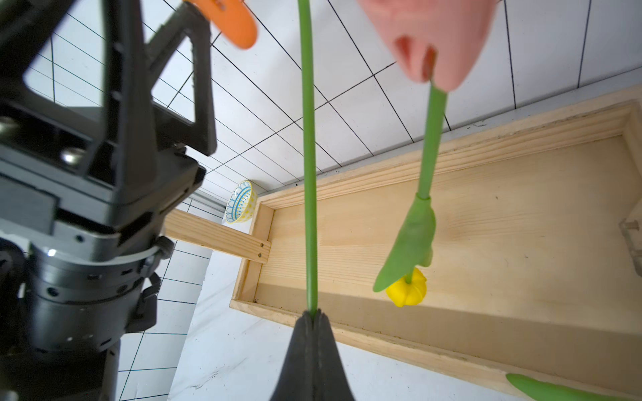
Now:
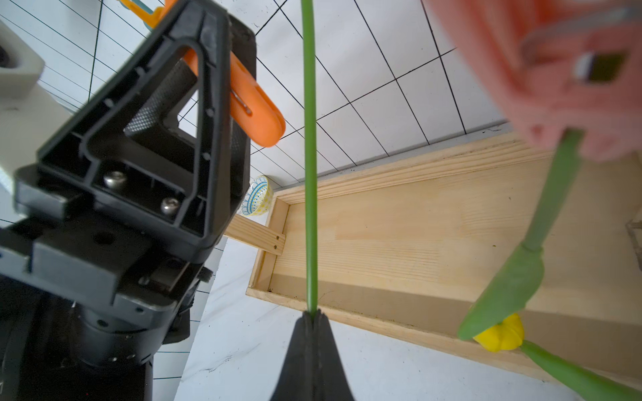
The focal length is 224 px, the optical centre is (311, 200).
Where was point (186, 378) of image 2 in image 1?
[173, 395]
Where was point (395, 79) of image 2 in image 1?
[373, 75]
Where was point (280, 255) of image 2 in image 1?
[266, 263]
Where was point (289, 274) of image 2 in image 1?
[275, 283]
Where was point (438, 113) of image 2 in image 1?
[420, 109]
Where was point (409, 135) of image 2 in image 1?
[392, 133]
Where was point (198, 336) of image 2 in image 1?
[185, 350]
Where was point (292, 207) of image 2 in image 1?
[277, 212]
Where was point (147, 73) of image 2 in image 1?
moved
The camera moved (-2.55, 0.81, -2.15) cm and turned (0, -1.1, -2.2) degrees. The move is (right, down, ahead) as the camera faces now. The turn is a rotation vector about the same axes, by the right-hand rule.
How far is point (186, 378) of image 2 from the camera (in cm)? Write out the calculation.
Match in image 1: (173, 395)
Lens distortion: small, but non-square pixels can throw off triangulation
Depth by eye ≈ 61.6 cm
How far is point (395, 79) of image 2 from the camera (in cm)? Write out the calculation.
Match in image 1: (373, 75)
Lens distortion: small, but non-square pixels can throw off triangulation
Depth by eye ≈ 31.9 cm
